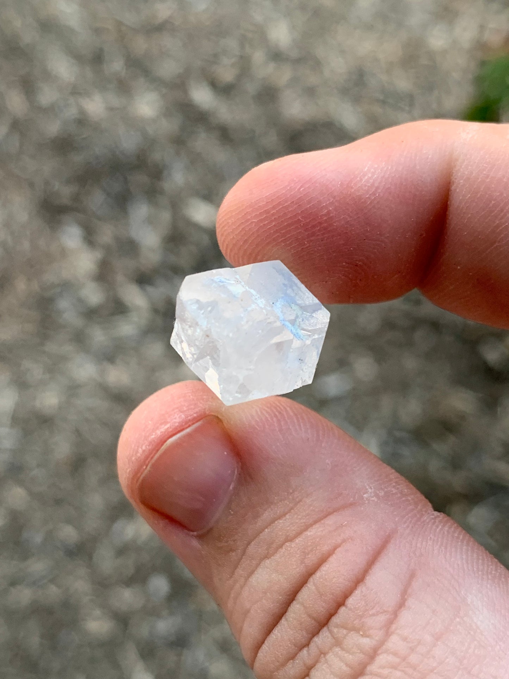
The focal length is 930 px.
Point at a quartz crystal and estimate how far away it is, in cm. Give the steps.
Position in the image: (249, 331)
Endpoints: (176, 316), (322, 344)
Size in the image = √((322 - 176)² + (344 - 316)²) = 149 px
Actual size ≈ 1.7 cm
Depth = focal length × actual size / size in the image = 930 × 1.7 / 149 = 10.6 cm
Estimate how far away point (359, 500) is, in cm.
11.3
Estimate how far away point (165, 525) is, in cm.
11.5
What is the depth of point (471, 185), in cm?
12.6
